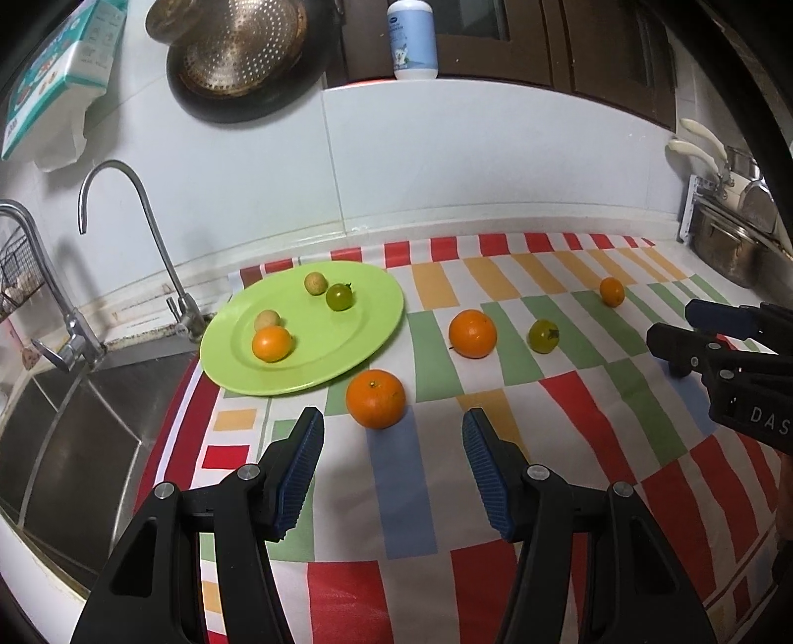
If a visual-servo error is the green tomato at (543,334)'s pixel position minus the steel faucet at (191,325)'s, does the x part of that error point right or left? right
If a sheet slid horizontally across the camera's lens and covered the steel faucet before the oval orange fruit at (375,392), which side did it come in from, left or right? left
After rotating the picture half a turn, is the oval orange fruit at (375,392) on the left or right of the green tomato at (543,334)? right
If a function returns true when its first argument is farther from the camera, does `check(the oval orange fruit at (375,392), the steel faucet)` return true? no
